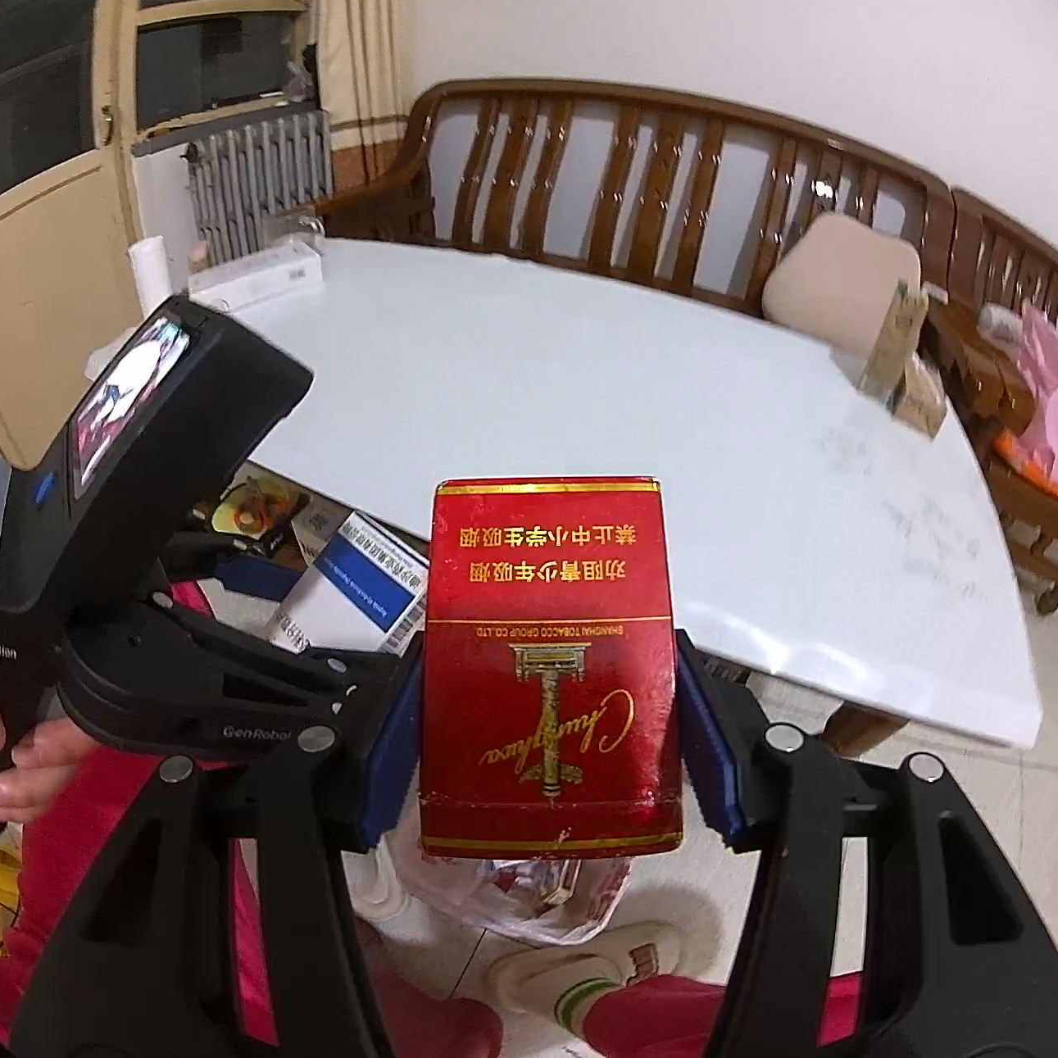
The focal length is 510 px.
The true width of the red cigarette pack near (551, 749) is 5 centimeters.
